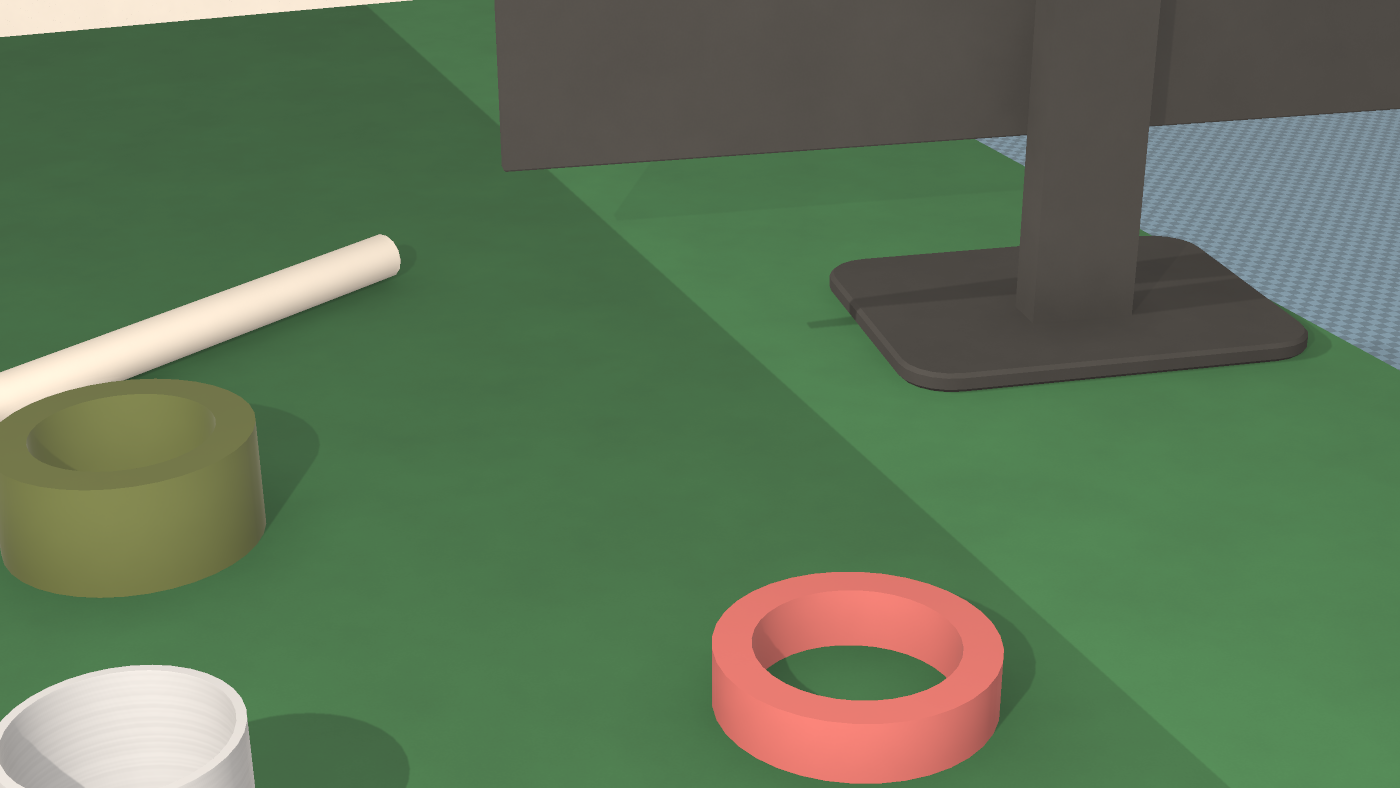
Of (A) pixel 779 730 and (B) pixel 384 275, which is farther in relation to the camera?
(B) pixel 384 275

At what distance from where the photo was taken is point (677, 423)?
0.942 meters

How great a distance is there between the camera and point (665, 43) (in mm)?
953

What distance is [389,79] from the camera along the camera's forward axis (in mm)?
1511

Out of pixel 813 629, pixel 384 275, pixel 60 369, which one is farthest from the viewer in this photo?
pixel 384 275

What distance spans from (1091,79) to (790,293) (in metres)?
0.210

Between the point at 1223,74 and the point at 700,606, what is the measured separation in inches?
17.31

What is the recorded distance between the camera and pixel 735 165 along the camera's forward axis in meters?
1.311

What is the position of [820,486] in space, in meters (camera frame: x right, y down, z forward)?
(0.054, 0.041, 0.881)

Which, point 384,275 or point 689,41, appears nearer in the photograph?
point 689,41

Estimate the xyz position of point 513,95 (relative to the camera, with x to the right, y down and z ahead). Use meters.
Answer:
(-0.089, -0.142, 0.947)

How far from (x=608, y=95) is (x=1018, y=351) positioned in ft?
0.791

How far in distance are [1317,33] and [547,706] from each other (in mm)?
571

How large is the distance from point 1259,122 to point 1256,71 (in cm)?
301.8

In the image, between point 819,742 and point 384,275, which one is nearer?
point 819,742

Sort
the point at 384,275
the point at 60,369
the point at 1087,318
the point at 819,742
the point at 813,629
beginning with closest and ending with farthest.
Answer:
1. the point at 819,742
2. the point at 813,629
3. the point at 60,369
4. the point at 1087,318
5. the point at 384,275

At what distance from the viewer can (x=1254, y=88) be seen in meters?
1.033

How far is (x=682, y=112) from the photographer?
96.9 cm

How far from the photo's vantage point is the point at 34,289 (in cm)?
110.6

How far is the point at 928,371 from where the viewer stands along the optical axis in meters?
0.973

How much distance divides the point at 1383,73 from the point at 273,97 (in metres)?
0.797

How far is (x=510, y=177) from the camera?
128.9cm

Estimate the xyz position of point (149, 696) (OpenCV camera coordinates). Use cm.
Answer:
(-16.4, 9.0, 59.0)
